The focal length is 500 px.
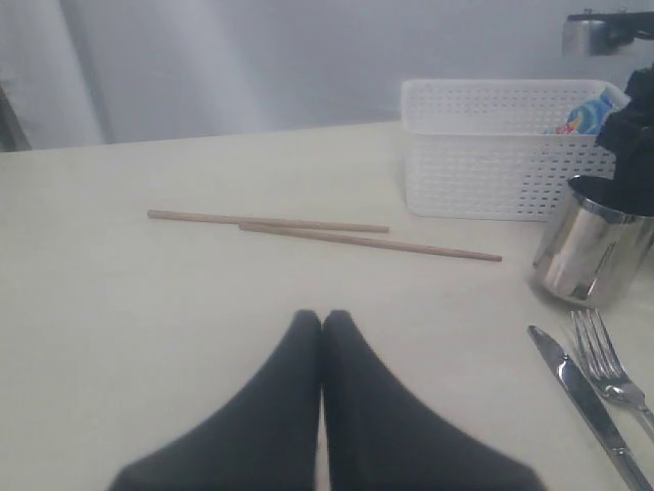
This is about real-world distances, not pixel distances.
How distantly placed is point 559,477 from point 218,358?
0.717ft

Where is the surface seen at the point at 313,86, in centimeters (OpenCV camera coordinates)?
(-1.7, -19.8, 73.2)

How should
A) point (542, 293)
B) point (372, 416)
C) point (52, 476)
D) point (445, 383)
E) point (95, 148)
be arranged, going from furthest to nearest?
1. point (95, 148)
2. point (542, 293)
3. point (445, 383)
4. point (52, 476)
5. point (372, 416)

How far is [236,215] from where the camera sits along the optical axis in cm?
51.0

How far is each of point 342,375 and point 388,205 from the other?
0.439m

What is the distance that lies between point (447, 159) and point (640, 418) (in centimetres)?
24.3

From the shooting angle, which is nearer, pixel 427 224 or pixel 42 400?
pixel 42 400

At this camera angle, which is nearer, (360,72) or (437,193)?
(437,193)

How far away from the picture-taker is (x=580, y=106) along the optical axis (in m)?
0.494

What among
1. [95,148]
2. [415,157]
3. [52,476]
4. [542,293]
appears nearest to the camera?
[52,476]

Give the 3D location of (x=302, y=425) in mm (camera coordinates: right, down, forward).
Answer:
(-3, 27, 68)

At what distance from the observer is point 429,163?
0.457 metres

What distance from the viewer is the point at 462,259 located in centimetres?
43.6

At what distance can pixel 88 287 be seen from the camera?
0.421m

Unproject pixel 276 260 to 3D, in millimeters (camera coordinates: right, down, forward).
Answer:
(-43, 33, 444)

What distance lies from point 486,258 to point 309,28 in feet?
1.379

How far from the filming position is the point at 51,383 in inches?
13.31

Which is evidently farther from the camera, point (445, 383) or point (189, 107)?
point (189, 107)

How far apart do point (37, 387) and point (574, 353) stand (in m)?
0.359

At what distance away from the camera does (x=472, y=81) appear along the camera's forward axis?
577mm

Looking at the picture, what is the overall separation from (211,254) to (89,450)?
0.194 meters

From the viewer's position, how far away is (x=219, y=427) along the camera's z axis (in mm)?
67

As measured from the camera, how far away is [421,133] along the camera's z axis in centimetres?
43.9
